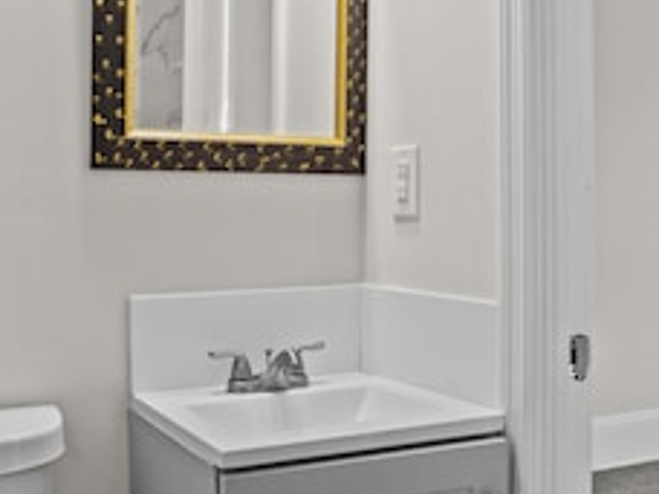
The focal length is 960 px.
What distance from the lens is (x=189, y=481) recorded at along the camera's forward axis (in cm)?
144

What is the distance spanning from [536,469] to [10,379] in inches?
34.6

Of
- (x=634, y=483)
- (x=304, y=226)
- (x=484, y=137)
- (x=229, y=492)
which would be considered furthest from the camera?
(x=634, y=483)

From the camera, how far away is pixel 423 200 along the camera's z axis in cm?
175

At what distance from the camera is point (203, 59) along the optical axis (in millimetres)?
1761

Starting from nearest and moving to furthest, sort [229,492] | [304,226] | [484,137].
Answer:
[229,492] < [484,137] < [304,226]

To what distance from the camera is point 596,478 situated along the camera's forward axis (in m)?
3.87

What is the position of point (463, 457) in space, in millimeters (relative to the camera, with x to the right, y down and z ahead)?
(201, 321, 1486)

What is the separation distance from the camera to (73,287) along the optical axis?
1.66m

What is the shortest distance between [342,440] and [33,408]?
1.80ft

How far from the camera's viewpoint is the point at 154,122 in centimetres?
172

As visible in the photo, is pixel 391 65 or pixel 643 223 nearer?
pixel 391 65

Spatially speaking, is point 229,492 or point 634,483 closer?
point 229,492

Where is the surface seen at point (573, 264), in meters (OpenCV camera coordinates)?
(0.38, 0.03, 1.53)

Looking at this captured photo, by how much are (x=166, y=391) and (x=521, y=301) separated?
656mm

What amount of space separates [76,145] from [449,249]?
0.68 meters

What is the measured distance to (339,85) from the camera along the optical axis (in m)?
1.88

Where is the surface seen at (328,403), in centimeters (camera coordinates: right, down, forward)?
(-1, 29, 177)

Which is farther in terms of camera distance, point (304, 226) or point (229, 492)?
point (304, 226)

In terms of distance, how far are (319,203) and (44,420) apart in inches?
27.2

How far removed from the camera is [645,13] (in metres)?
4.07

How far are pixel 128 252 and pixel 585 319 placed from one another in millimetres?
789

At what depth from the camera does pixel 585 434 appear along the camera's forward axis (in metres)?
1.57
